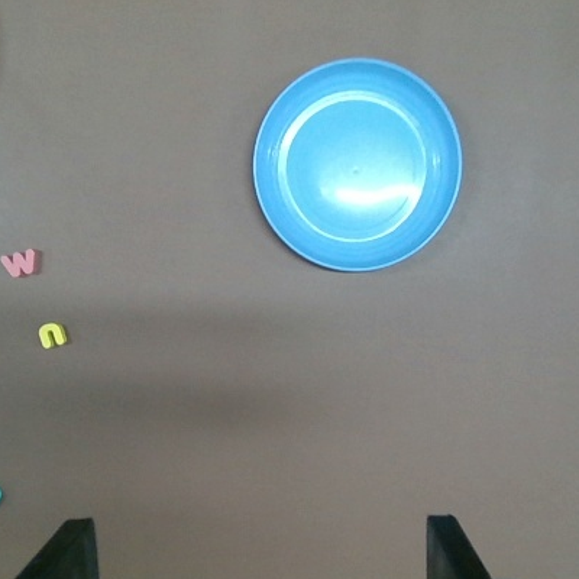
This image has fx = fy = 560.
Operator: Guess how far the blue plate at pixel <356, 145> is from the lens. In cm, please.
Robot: 54.7 cm
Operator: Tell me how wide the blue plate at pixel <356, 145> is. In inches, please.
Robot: 7.7 in
